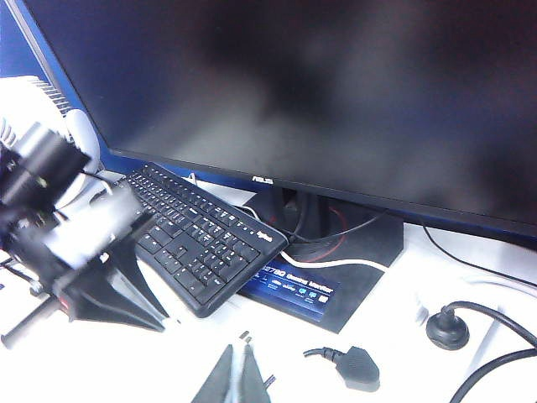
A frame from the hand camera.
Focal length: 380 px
Q1. If something struck the black plug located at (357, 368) on its left as seen in the photo, would the black plug move toward the edge or the middle of the frame?
A1. the edge

Q2. To push the monitor off the nearer of the photo's left and right edges, which side of it do I poke, right or left?
A2. left

